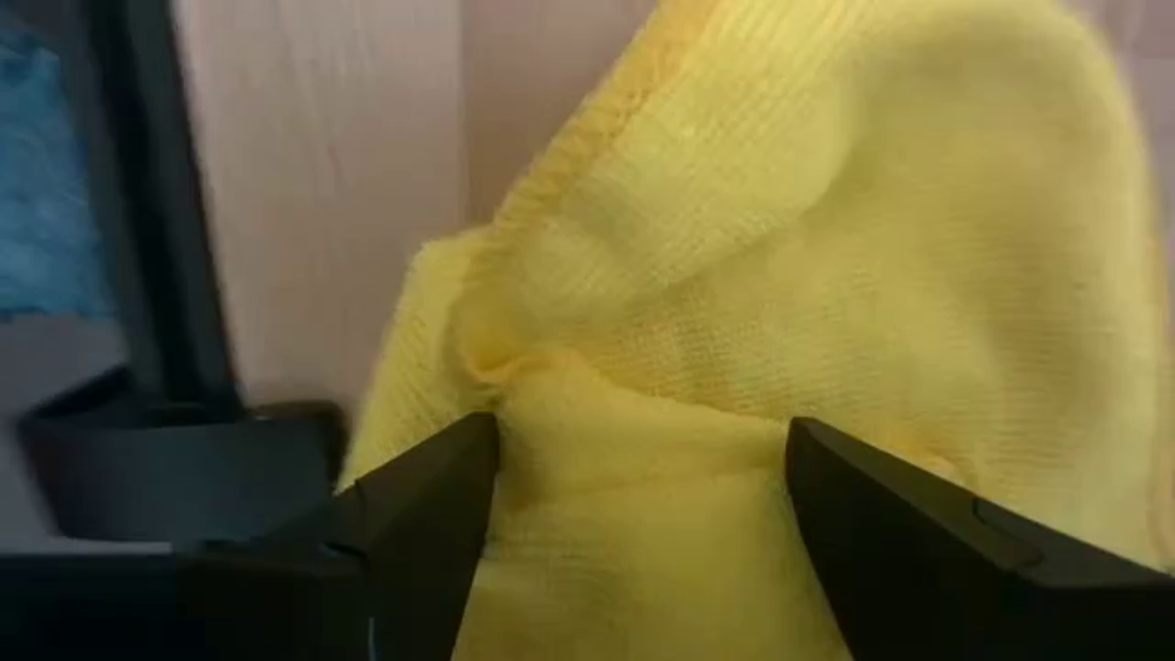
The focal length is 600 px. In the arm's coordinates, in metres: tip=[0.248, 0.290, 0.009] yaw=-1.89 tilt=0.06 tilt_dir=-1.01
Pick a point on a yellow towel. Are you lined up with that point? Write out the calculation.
Yellow towel: pixel (821, 230)
Where the gripper would land: (649, 433)
Gap right in the picture ≈ 0.029 m
Gap up in the picture ≈ 0.036 m
Picture right, in the arm's axes = (cos(yaw), sin(yaw)) = (cos(-1.89), sin(-1.89)) = (-0.314, -0.949)
Picture up, in the arm's axes = (-sin(yaw), cos(yaw)) = (0.949, -0.314)
Move = gap right * picture right + gap up * picture up = 0.029 * (-0.314, -0.949) + 0.036 * (0.949, -0.314) = (0.025, -0.039) m
Goal = tip + move = (0.248, 0.290) + (0.025, -0.039) = (0.273, 0.251) m
Length of the move = sqrt(0.025^2 + (-0.039)^2) = 0.046 m
Lined up (within 0.02 m)? 0.046 >= 0.02, so no
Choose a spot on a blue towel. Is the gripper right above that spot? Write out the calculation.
Blue towel: pixel (50, 246)
Where the gripper would land: (649, 433)
Gap right in the picture ≈ -0.109 m
Gap up in the picture ≈ 0.033 m
Picture right, in the arm's axes = (cos(yaw), sin(yaw)) = (cos(-1.89), sin(-1.89)) = (-0.314, -0.949)
Picture up, in the arm's axes = (-sin(yaw), cos(yaw)) = (0.949, -0.314)
Move = gap right * picture right + gap up * picture up = -0.109 * (-0.314, -0.949) + 0.033 * (0.949, -0.314) = (0.066, 0.093) m
Goal = tip + move = (0.248, 0.290) + (0.066, 0.093) = (0.314, 0.383) m
Length of the move = sqrt(0.066^2 + 0.093^2) = 0.114 m
Lined up (within 0.02 m)? 0.114 >= 0.02, so no
